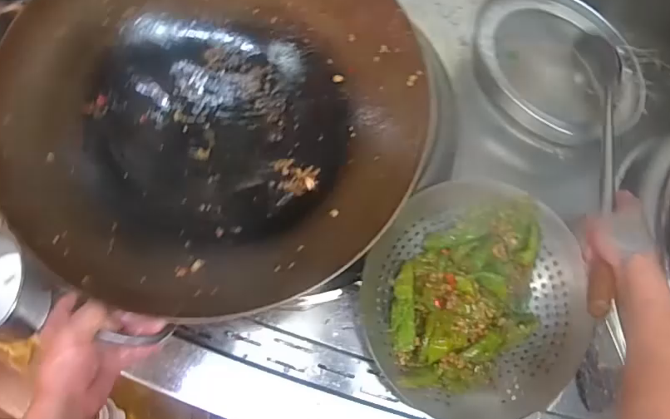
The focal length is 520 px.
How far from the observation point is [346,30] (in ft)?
2.060

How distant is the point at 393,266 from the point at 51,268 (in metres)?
0.405

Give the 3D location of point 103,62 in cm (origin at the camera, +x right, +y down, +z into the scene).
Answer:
(-29.9, -19.7, 60.6)

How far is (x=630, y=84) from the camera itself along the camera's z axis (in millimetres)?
746

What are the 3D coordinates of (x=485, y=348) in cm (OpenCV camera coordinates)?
(18.9, 16.9, 60.3)

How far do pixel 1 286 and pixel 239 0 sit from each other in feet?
1.656

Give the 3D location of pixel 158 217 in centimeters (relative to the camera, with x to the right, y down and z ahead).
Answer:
(-20.7, 1.0, 58.2)

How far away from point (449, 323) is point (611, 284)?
0.208m

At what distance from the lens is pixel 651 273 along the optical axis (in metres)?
0.438

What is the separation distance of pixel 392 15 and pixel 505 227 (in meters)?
0.301

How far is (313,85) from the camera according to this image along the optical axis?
65.9 cm

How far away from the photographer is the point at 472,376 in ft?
1.982

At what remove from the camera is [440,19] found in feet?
2.849

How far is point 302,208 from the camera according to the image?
0.591 m

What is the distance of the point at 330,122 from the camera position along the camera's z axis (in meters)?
0.641

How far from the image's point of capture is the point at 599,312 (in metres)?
0.456
